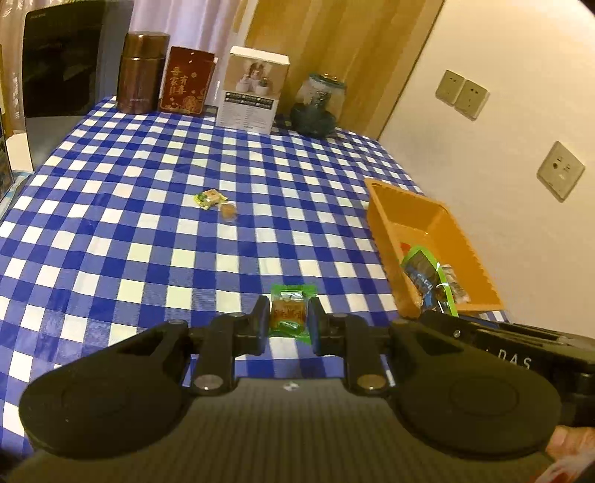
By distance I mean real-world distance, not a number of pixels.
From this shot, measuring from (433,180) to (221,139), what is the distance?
0.54m

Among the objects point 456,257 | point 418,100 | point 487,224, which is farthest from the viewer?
point 418,100

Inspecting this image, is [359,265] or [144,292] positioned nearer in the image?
[144,292]

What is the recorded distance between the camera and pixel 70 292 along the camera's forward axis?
8.86 inches

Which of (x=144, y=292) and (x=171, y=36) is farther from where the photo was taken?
(x=171, y=36)

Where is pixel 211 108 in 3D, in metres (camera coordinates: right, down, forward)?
(-0.206, -0.336, 0.665)

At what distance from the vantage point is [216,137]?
1.838 ft

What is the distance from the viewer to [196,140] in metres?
0.53

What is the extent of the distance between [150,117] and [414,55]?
0.77 metres

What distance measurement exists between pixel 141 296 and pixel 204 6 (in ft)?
4.79

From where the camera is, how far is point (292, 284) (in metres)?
0.34

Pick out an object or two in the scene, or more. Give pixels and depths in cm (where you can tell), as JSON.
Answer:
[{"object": "white carton", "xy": [255, 89], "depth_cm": 55.3}, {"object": "green-wrapped snack", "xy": [288, 314], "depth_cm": 14.0}, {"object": "brown canister", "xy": [141, 71], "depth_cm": 47.6}, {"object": "glass jar", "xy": [318, 104]}, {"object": "dark red box", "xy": [188, 80], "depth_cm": 53.5}]

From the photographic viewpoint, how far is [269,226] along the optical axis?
0.41 m

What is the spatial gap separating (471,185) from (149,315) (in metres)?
0.67

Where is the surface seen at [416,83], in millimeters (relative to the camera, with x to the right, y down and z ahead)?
(391, -466, 696)

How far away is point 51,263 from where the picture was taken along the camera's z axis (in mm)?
235

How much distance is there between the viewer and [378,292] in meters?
0.37

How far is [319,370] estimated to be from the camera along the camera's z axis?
26.6cm
